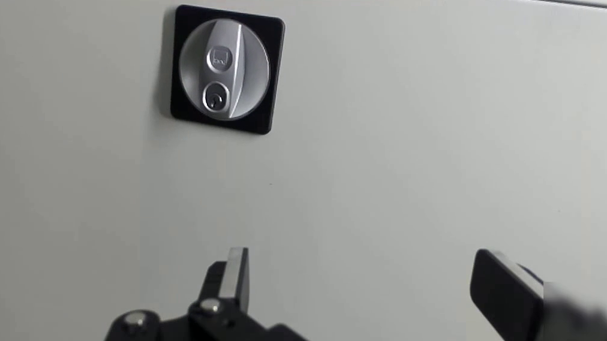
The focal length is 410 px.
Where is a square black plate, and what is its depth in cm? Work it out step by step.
Location: (191, 15)
Edges: (173, 62), (277, 76)
Span in the image = sqrt((277 - 173)^2 + (76 - 62)^2) = 105 px
Actual span ≈ 9.1 cm
Distance = focal length * actual span / span in the image = 410 * 9.1 / 105 = 35.5 cm
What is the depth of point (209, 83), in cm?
33.4
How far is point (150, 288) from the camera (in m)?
0.420
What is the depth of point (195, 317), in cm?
10.9
